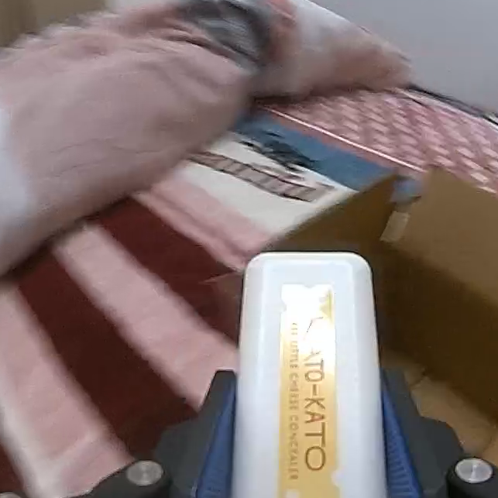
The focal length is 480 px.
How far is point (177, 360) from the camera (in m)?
0.404
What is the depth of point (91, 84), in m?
0.568
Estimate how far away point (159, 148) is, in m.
0.631
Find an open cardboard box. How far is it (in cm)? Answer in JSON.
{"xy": [473, 307], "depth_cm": 34.0}
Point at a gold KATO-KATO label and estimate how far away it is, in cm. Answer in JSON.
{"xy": [307, 408], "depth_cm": 10.7}
